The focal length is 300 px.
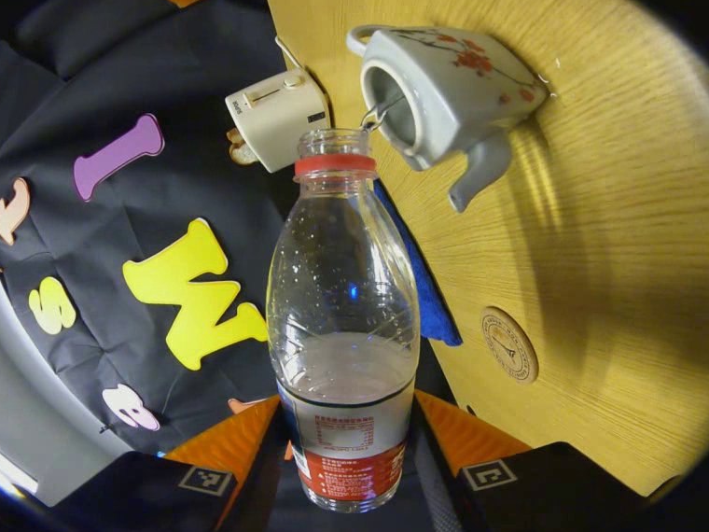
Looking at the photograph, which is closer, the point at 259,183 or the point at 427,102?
the point at 427,102

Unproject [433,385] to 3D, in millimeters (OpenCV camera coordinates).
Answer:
(199, 340, 665)

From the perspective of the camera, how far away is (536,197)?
151 mm

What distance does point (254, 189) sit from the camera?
57.9cm

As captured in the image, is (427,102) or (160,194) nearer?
(427,102)

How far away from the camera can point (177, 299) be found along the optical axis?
23.45 inches

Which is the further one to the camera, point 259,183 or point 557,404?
point 259,183

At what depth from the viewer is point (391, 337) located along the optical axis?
0.10 m

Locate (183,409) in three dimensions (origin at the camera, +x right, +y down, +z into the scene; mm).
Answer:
(-503, 477, 664)

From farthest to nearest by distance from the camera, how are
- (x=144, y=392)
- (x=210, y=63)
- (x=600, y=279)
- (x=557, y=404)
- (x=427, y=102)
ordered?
(x=144, y=392)
(x=210, y=63)
(x=557, y=404)
(x=600, y=279)
(x=427, y=102)

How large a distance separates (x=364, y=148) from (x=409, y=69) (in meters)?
0.04

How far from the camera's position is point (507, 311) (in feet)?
0.82

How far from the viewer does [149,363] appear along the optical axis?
0.63m

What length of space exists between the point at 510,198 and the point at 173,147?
0.70 m

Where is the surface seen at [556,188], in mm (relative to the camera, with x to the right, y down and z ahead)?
(113, -50, 131)

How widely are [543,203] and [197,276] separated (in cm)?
64.4

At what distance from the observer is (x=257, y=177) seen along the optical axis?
22.72 inches

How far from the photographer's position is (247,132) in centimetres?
36.5

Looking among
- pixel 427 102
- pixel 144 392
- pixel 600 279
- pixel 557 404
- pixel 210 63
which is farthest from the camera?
pixel 144 392

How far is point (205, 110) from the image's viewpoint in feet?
1.80

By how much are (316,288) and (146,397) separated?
3.120 ft

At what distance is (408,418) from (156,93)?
0.87 metres

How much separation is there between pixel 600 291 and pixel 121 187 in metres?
0.84
